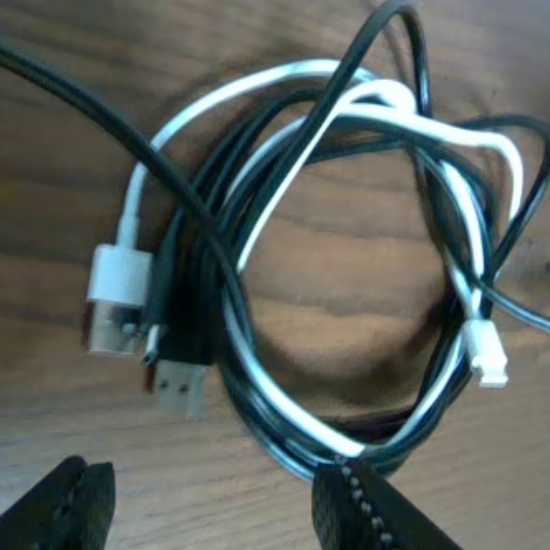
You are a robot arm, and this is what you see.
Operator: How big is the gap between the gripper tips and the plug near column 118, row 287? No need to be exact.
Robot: About 0.06 metres
